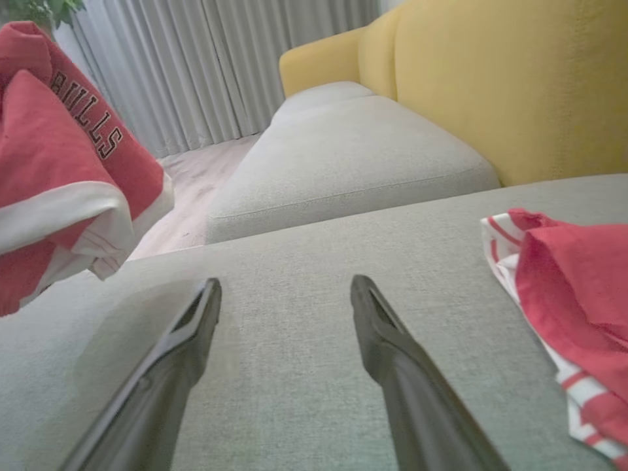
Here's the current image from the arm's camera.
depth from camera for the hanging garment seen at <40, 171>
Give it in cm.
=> Roughly 16.5 cm from the viewpoint.
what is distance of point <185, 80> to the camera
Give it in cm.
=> Approximately 331.6 cm.
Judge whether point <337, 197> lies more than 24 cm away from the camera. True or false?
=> True
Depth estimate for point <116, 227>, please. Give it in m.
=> Around 0.186 m.
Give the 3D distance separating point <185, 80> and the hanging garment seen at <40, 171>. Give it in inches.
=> approx 145.9 in
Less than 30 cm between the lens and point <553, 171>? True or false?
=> False
